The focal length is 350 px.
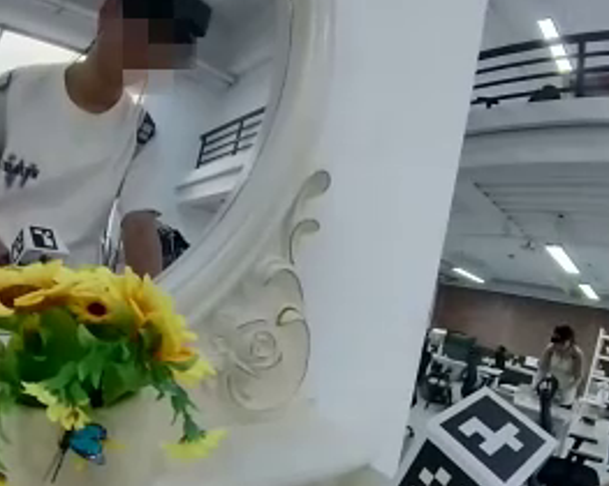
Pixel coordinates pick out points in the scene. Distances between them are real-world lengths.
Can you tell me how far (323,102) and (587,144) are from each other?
2.598m

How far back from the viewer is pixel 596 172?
2.137m

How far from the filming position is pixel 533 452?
141 mm

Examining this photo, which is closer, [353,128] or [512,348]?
[353,128]

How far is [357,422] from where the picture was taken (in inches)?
21.12

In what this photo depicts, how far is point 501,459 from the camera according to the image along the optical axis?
13.9 centimetres

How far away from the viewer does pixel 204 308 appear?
357 mm

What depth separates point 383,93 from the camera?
1.862 ft

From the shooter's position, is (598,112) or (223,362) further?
(598,112)

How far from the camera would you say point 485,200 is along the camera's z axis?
369.4cm

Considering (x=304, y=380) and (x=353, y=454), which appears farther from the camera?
(x=304, y=380)

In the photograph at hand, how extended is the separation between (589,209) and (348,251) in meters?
3.736

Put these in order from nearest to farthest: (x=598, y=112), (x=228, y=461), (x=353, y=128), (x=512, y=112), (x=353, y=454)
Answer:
(x=228, y=461)
(x=353, y=454)
(x=353, y=128)
(x=598, y=112)
(x=512, y=112)

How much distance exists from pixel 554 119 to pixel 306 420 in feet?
9.315

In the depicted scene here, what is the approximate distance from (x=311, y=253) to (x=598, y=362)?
18.215 ft

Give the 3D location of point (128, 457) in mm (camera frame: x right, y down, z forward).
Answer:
(-130, 134, 206)

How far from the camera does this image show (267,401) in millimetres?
402

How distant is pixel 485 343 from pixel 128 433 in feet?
16.652

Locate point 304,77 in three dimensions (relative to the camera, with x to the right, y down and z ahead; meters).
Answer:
(-0.006, -0.198, 0.435)

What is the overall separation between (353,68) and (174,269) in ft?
1.225

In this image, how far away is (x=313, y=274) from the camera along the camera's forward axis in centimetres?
47.4

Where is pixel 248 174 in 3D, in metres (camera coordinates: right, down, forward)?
(-0.063, -0.077, 0.421)

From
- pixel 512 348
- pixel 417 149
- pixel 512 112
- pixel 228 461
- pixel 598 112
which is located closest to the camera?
pixel 228 461
